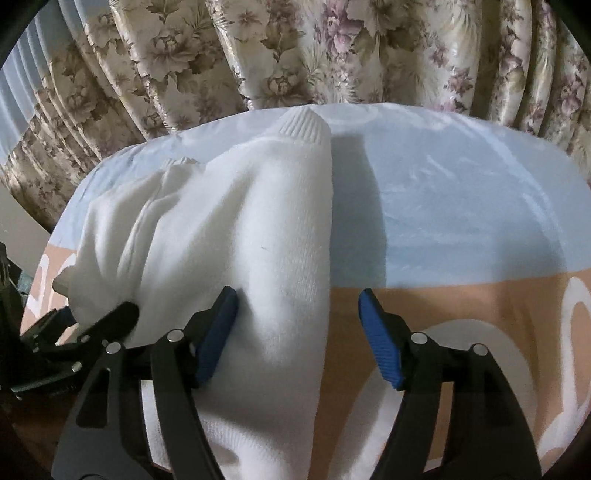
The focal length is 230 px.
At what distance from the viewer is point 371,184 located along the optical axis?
0.581 ft

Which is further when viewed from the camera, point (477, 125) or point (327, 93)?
point (327, 93)

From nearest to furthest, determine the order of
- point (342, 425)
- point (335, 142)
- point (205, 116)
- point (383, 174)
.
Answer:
1. point (342, 425)
2. point (383, 174)
3. point (335, 142)
4. point (205, 116)

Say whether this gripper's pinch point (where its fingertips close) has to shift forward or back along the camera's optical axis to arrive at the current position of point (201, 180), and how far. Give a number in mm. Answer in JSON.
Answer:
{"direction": "forward", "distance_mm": 34}

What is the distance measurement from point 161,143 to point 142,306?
30.0cm

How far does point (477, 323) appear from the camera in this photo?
0.338 ft

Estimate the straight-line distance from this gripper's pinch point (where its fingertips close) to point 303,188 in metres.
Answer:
0.06

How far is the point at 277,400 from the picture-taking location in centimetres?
7.8

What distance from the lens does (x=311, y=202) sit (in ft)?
0.42

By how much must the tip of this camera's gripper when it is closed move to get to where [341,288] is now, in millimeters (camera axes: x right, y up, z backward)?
(27, 4, -7)

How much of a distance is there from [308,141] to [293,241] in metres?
0.08

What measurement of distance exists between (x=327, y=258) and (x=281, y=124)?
0.12 metres

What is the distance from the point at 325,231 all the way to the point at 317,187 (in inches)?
1.16

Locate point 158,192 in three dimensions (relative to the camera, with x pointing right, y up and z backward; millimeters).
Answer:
(-109, 35, -156)

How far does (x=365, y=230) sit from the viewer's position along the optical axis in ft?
0.51

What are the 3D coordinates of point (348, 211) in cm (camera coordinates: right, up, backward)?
(3.9, 1.9, -16.8)

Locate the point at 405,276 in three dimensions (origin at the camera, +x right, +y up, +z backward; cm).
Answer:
(7.0, -2.5, -13.2)

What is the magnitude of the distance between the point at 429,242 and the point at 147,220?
0.661ft

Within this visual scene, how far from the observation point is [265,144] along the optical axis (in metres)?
0.15

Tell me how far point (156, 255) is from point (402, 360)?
14.8cm

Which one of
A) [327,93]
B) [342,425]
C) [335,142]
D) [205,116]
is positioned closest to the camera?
[342,425]

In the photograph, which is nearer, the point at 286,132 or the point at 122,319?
the point at 122,319

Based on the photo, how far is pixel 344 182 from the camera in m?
0.18

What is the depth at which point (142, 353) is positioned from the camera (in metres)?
0.06

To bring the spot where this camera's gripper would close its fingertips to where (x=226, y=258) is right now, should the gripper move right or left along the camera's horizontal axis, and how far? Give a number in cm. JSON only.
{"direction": "left", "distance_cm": 4.0}

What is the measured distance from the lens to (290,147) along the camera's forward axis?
5.95 inches

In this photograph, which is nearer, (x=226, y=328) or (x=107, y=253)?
(x=226, y=328)
